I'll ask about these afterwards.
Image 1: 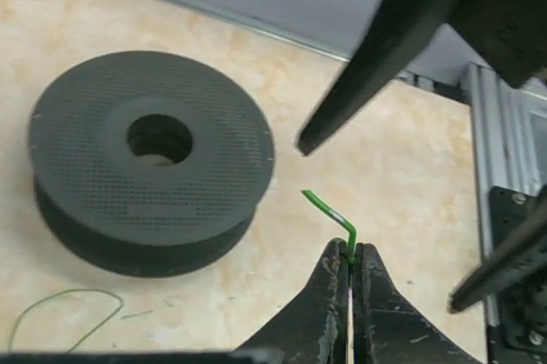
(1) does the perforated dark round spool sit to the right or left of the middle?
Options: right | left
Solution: left
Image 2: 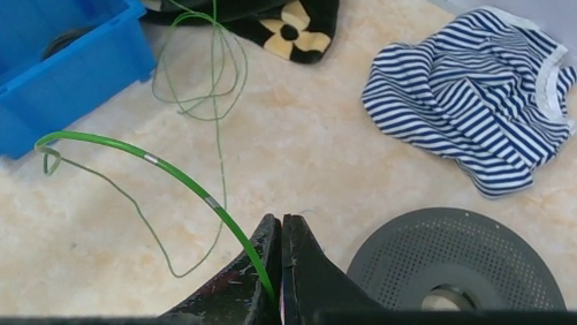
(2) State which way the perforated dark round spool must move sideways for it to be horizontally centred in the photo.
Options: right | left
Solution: left
